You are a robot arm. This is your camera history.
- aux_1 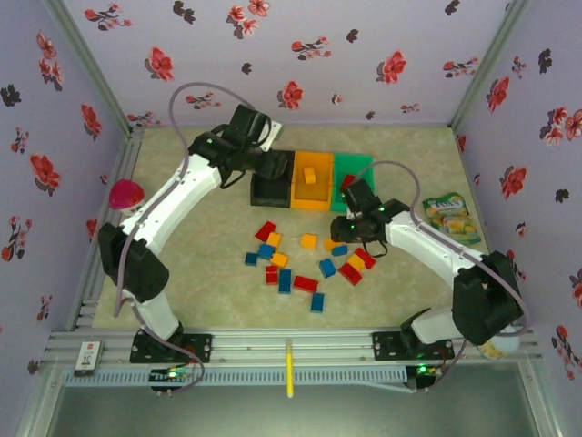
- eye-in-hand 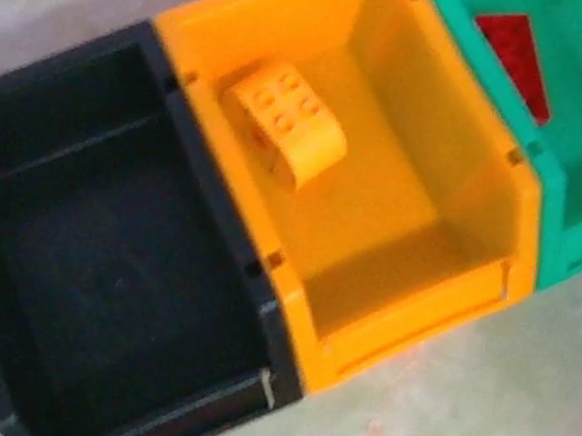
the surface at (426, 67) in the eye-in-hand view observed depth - 32 cm
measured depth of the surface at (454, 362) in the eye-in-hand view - 35 cm
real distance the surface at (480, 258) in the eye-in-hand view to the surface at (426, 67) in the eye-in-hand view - 10 cm
